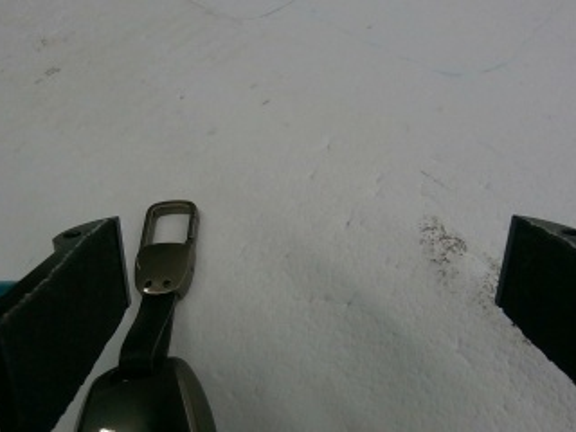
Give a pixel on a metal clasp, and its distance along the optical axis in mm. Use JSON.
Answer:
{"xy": [166, 247], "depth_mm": 145}

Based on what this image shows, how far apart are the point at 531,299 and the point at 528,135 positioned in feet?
0.409

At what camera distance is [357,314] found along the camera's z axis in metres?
0.138

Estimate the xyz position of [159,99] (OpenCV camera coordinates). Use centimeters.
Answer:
(-6.7, -6.0, 20.0)

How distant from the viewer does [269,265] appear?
5.86 inches

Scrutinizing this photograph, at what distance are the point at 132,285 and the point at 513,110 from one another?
19.1cm

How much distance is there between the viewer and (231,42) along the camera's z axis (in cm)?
22.7

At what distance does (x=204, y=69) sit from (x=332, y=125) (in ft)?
0.265

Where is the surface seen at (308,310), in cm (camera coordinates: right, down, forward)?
(0.7, 3.3, 13.9)

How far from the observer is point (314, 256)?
5.94 inches

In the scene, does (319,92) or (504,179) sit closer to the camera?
(504,179)

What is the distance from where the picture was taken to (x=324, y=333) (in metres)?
0.135

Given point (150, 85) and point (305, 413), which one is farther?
point (150, 85)

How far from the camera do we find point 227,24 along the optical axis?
0.238 m

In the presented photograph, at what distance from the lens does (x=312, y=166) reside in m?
0.175

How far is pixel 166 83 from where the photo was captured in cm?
20.7

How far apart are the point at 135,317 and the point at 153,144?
0.292 ft

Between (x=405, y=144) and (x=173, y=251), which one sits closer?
(x=173, y=251)
